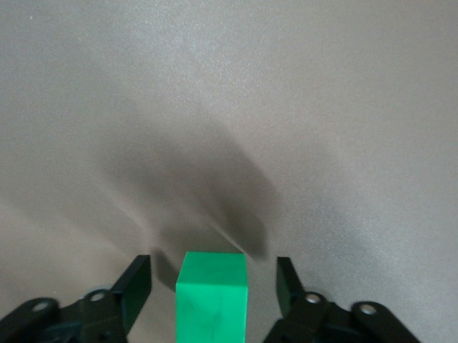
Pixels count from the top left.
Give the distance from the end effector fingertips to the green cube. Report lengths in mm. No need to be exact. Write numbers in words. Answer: forty-three millimetres
